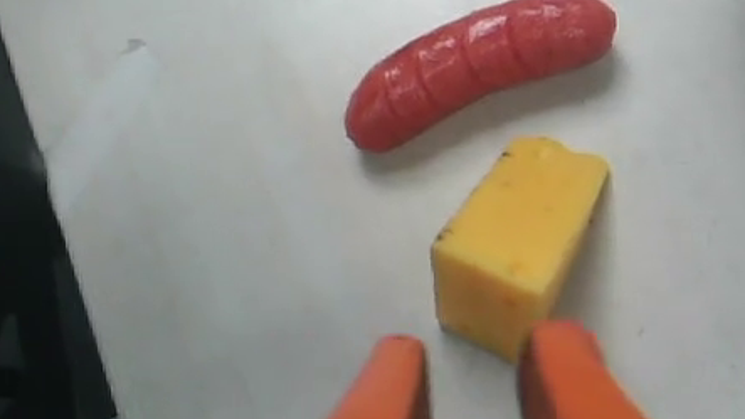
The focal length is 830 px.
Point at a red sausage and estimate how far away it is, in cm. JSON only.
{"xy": [480, 68], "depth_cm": 27.5}
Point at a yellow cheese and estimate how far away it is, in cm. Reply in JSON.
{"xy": [520, 244], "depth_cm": 23.2}
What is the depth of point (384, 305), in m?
0.276
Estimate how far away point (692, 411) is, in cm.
25.1
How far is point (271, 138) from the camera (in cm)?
30.2
